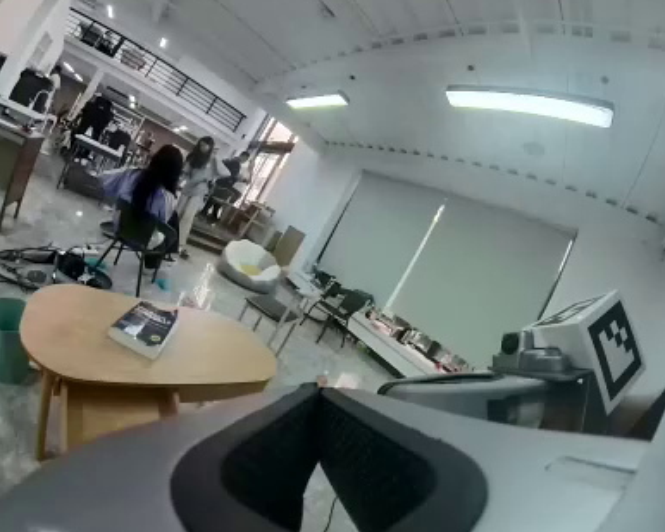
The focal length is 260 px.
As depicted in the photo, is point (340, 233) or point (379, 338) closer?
point (379, 338)

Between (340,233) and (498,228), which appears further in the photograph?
(340,233)

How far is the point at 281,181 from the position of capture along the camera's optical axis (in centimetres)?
593.8

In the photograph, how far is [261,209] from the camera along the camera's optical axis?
5348mm

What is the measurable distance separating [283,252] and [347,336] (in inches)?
91.13

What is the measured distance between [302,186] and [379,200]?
189.0 cm

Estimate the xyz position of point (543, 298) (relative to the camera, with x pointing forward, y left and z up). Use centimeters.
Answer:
(263.9, -249.7, -39.3)

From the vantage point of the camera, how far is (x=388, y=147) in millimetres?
4080

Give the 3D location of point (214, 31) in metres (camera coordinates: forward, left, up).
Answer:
(2.597, 1.556, 3.201)

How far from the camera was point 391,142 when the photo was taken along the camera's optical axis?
3.828m

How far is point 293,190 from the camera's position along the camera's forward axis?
558.3 centimetres

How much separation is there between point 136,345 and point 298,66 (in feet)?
11.840

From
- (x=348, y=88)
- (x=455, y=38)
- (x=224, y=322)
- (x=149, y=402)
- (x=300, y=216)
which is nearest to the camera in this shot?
(x=149, y=402)

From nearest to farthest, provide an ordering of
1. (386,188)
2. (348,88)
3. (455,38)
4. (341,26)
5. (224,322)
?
(224,322) → (455,38) → (341,26) → (348,88) → (386,188)

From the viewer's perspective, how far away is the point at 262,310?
5.986ft

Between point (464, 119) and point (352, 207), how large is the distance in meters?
2.565

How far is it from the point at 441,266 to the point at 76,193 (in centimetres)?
529.2

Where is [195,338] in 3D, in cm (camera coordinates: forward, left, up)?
(97.2, 56.0, -30.2)

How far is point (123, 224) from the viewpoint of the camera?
1.478m

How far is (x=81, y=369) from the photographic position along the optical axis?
49.8 cm

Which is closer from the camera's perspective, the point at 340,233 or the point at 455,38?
the point at 455,38

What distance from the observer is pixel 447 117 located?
2.562m

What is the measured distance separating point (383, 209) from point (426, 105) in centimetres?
195.6
